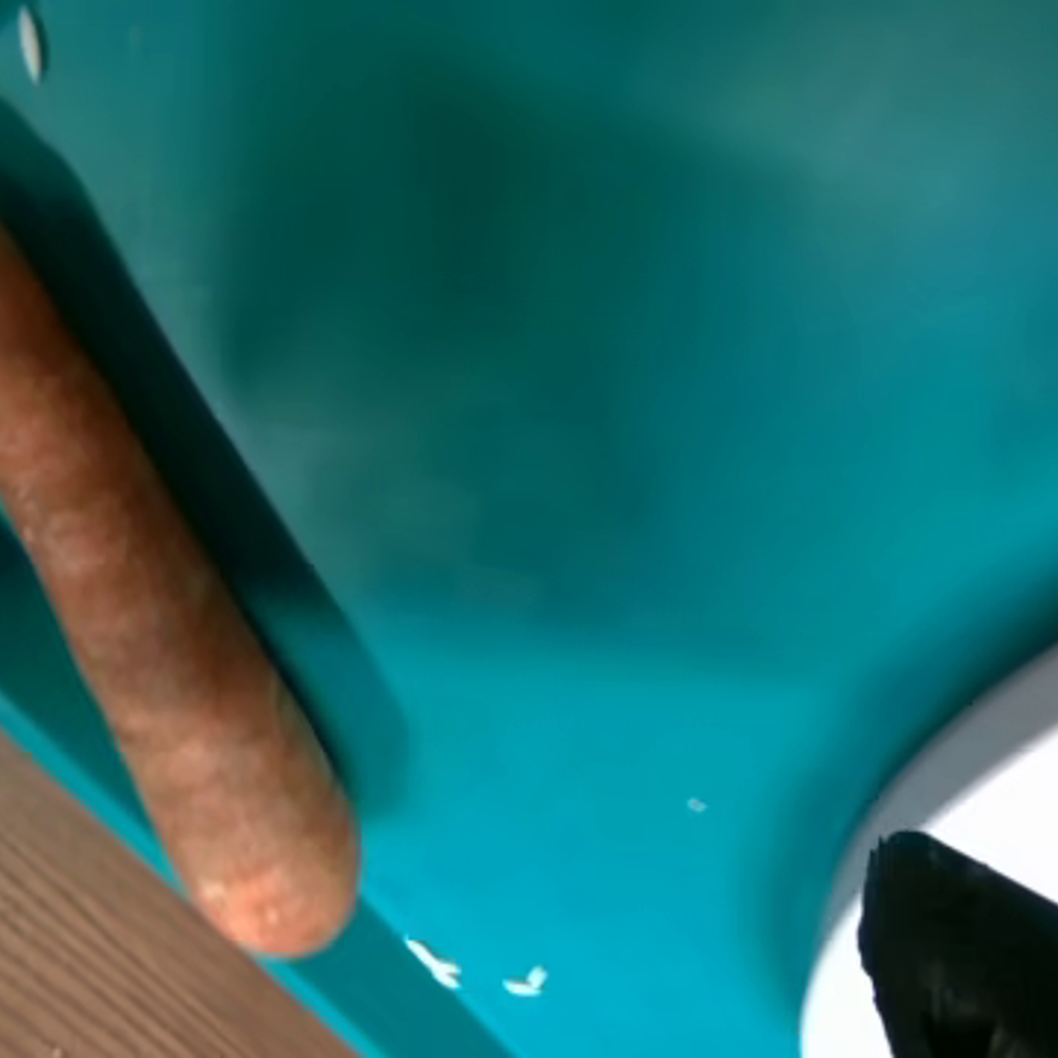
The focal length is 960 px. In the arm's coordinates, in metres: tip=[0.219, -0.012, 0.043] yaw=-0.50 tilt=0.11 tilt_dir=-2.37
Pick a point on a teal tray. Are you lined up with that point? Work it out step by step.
Teal tray: at (712, 351)
Spot straight below the gripper: (418, 568)
Offset right in the image: about 0.037 m
Offset up in the image: about 0.035 m
Image right, in the arm's axes = (cos(yaw), sin(yaw)) = (cos(-0.50), sin(-0.50)) = (0.878, -0.479)
Image up, in the arm's axes = (-sin(yaw), cos(yaw)) = (0.479, 0.878)
Move = offset right * image right + offset up * image up = 0.037 * (0.878, -0.479) + 0.035 * (0.479, 0.878) = (0.049, 0.013) m
New position = tip + move = (0.219, -0.012) + (0.049, 0.013) = (0.268, 0.001) m
Distance to move = sqrt(0.049^2 + 0.013^2) = 0.051 m
Lined up (within 0.02 m)? 0.051 >= 0.02, so no
